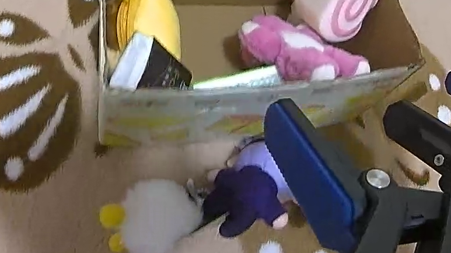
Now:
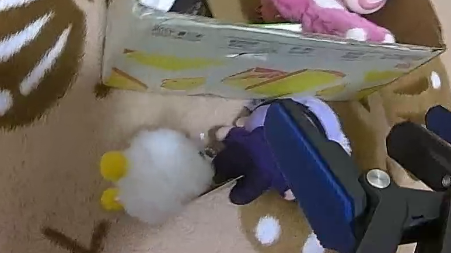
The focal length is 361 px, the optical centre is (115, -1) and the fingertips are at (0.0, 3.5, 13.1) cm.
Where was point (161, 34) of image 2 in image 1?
[132, 106]
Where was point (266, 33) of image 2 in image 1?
[225, 92]
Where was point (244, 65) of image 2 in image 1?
[219, 116]
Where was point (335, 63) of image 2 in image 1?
[309, 99]
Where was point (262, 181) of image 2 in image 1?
[249, 214]
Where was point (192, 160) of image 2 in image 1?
[182, 203]
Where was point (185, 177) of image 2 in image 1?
[177, 219]
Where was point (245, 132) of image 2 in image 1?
[234, 172]
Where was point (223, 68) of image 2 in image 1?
[201, 120]
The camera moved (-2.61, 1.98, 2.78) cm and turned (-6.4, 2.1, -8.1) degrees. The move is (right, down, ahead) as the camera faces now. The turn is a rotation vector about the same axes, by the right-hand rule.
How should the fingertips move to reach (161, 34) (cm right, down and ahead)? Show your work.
Same point in image 1: (132, 106)
Lens distortion: small
Without the rotation = (132, 106) rotated by (6.4, -2.1, 8.1) degrees = (106, 64)
Shift in x = 106 - 161 = -55 px
Pixels from centre = 106 - 115 = -9 px
Depth = (focal length * move right - pixels from centre * move ahead) / shift = (361 * (-2.61) - (-9) * 2.78) / (-55) = (-942.21 - (-25.02)) / (-55) = -917.19 / (-55) = 16.7 cm
Right of the camera = (x - centre x) * depth / focal length = (161 - 115) * 16.7 / 361 = 2.1 cm
Down from the camera = (y - centre y) * depth / focal length = (34 - (-1)) * 16.7 / 361 = 1.6 cm
From the fingertips = (right, down, depth) - fingertips = (2.1, 1.6, 16.7) - (0.0, 3.5, 13.1) = (2.1, -1.9, 3.6) cm
If I closed now, would that point be between the fingertips? no
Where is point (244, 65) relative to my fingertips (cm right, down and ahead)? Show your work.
Same point in image 1: (219, 116)
Lens distortion: large, but it has little effect on this depth
Without the rotation = (219, 116) rotated by (6.4, -2.1, 8.1) degrees = (188, 84)
Shift in x = 188 - 244 = -56 px
Pixels from centre = 188 - 115 = 73 px
Depth = (focal length * move right - pixels from centre * move ahead) / shift = (361 * (-2.61) - 73 * 2.78) / (-56) = (-942.21 - 202.94) / (-56) = -1145.15 / (-56) = 20.4 cm
Right of the camera: about 7.7 cm
Down from the camera: about 4.0 cm
From the fingertips = (right, down, depth) - fingertips = (7.7, 4.0, 20.4) - (0.0, 3.5, 13.1) = (7.7, 0.5, 7.3) cm
If I closed now, would that point be between the fingertips? no
